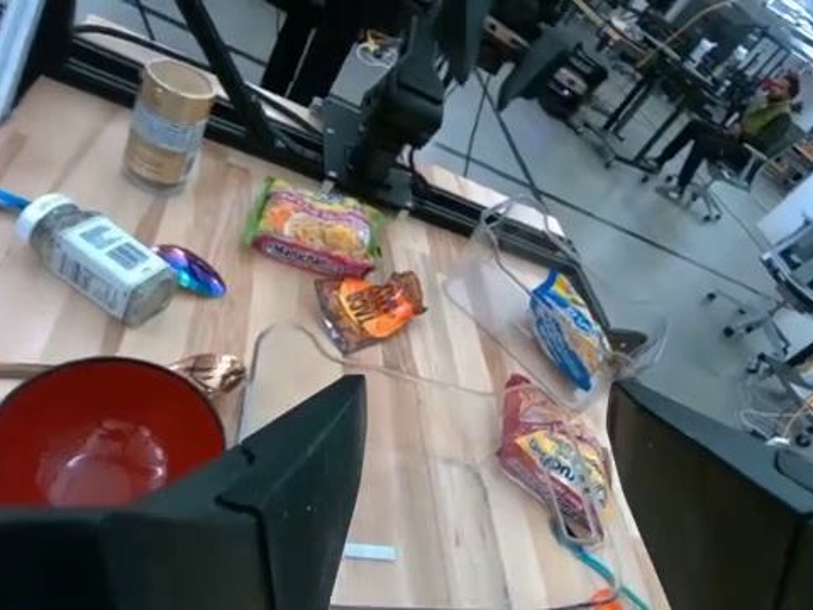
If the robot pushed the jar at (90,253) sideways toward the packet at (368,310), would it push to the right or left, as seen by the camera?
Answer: Right.
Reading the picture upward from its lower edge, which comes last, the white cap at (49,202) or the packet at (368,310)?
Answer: The white cap.
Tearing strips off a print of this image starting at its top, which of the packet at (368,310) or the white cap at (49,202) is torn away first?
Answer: The white cap.
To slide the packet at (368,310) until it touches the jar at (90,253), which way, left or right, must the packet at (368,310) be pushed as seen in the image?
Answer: Left.
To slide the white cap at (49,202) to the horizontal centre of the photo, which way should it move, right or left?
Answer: Right.
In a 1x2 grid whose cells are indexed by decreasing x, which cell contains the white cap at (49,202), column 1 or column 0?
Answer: Column 1.
